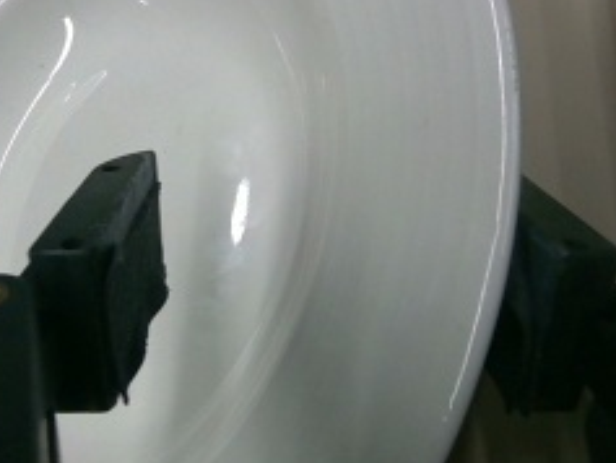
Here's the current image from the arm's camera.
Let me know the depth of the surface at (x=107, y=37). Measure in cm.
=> Roughly 16.5 cm from the viewpoint.
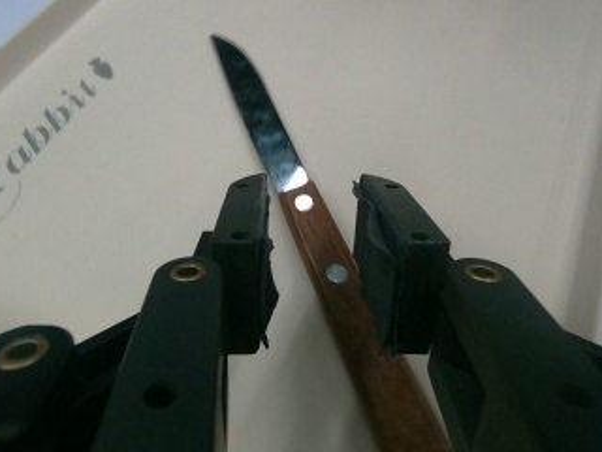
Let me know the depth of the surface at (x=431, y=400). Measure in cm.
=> Roughly 9.7 cm from the viewpoint.
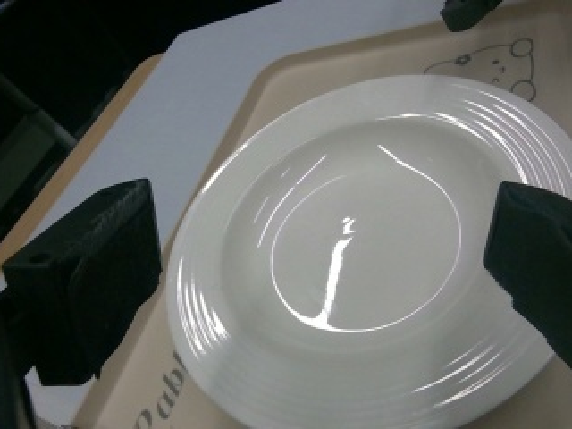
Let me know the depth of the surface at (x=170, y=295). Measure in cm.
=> Roughly 21.3 cm from the viewpoint.
